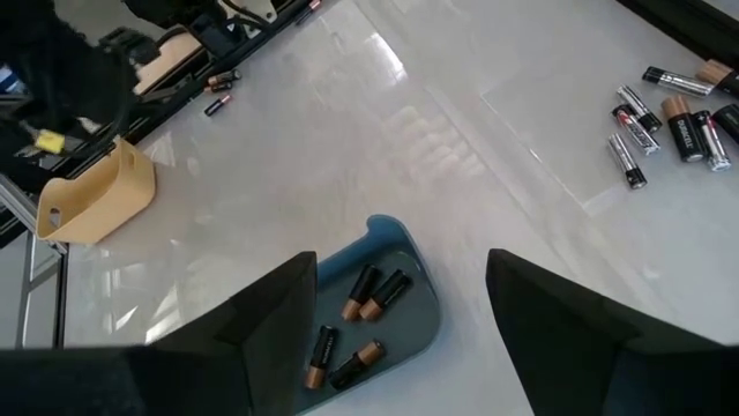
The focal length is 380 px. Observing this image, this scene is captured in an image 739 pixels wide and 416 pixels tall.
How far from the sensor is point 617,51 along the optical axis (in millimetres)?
310

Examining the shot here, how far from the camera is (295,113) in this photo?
0.453 m

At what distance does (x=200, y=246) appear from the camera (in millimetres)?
438

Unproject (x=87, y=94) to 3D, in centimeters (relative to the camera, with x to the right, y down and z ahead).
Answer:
(-24.5, -9.9, 32.5)

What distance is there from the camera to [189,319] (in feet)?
1.321

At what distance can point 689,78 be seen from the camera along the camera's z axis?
27.1 cm

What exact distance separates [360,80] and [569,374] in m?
0.399

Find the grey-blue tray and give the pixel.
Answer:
(381, 318)

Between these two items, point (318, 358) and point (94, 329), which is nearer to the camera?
point (318, 358)

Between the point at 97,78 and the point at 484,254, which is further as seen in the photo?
the point at 97,78

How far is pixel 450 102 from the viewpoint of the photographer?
14.29 inches

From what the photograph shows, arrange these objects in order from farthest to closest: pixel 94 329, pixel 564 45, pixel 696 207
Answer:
pixel 94 329, pixel 564 45, pixel 696 207

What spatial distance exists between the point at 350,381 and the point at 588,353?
0.865 feet

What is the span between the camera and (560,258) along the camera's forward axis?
10.70 inches

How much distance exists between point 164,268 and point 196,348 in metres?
0.454

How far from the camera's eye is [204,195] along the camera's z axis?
467mm

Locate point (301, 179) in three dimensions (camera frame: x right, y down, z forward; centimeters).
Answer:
(-7.1, -3.0, 40.8)

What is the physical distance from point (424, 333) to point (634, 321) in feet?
0.776
